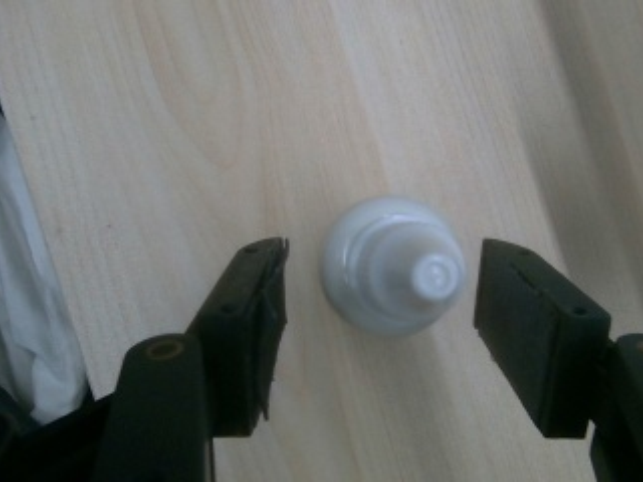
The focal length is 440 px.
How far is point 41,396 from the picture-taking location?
0.695ft

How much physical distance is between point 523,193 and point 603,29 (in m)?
0.06

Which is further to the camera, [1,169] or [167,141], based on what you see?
[1,169]

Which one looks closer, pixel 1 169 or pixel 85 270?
pixel 85 270

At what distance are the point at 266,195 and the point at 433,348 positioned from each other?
7.3 centimetres

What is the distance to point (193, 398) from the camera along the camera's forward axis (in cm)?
5.7

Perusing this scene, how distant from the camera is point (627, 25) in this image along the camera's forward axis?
0.462 feet

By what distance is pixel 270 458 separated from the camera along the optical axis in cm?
14.0

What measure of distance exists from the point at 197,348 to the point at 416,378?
0.305 feet

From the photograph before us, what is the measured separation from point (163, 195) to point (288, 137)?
0.04 m

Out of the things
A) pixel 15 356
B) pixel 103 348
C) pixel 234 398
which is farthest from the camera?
pixel 15 356

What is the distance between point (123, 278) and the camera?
0.460 ft

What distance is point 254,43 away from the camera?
14.1cm

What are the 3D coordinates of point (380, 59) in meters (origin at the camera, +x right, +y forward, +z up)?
(0.019, 0.141, 0.059)

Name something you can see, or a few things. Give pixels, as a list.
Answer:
- small white bottle [394,268]

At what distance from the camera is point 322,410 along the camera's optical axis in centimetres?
14.0

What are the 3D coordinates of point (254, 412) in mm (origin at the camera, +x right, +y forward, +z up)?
(-11, 75, -29)

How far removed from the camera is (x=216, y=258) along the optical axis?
14.0 centimetres
